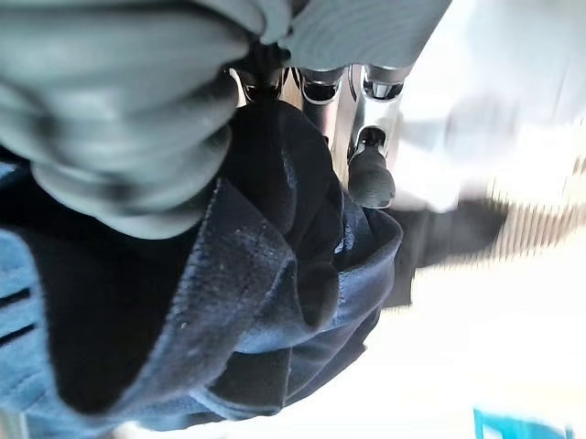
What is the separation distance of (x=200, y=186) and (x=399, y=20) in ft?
0.191

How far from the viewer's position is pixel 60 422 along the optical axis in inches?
3.04

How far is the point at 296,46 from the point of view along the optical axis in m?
0.070

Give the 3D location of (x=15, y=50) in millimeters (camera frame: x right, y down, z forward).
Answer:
(-35, -24, 38)

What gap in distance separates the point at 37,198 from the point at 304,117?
0.074 metres

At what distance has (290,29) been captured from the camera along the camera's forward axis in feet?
0.209

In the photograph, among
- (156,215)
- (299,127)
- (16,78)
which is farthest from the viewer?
(299,127)

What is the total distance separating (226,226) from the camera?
64 mm

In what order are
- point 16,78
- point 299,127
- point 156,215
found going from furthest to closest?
point 299,127 > point 156,215 > point 16,78

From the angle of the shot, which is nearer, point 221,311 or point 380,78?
point 221,311

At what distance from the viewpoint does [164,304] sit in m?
0.060

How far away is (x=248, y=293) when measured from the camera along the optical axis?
0.065 meters

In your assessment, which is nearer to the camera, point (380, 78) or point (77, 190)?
point (77, 190)

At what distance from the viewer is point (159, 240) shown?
0.217ft

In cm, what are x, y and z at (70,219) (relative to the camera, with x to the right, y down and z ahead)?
(-4.6, -0.3, 6.3)

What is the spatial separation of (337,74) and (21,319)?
11.8 centimetres

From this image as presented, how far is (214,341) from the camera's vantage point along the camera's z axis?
0.202 ft

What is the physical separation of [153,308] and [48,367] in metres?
0.020

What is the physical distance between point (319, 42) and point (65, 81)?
0.054 metres

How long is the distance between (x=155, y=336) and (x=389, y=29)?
0.085 metres

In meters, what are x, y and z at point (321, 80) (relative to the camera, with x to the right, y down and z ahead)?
(0.016, -0.057, 0.108)

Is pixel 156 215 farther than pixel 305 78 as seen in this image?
No

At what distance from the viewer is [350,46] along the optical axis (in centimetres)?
7.2
